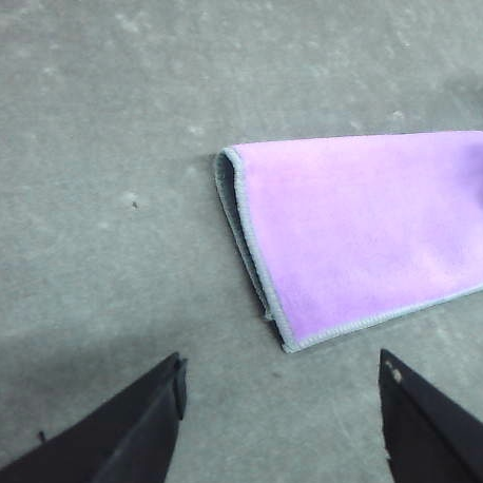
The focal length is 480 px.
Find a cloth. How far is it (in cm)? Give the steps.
Position in the image: (383, 226)
Edges: (349, 136), (405, 313)
Apparent size = √((405 - 349)² + (313 - 136)²) = 186 px
True size ≈ 12.8 cm
Depth = focal length · true size / apparent size = 480 · 12.8 / 186 = 33.0 cm
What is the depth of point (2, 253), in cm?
23.4
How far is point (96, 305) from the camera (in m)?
0.240
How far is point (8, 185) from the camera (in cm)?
25.0
